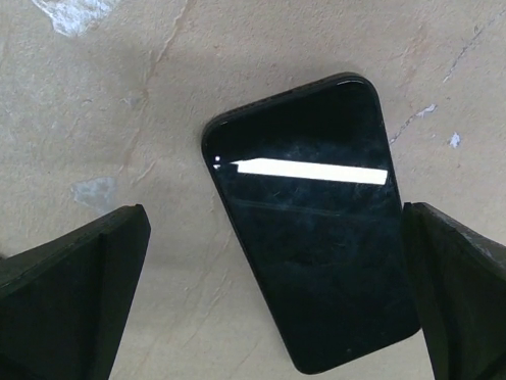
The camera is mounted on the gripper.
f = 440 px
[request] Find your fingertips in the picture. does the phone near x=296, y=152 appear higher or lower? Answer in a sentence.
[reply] The phone near x=296, y=152 is higher in the picture.
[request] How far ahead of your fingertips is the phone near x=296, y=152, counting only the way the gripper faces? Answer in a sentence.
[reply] Along the gripper's pointing direction, the phone near x=296, y=152 lies ahead of the fingertips by 3 cm.
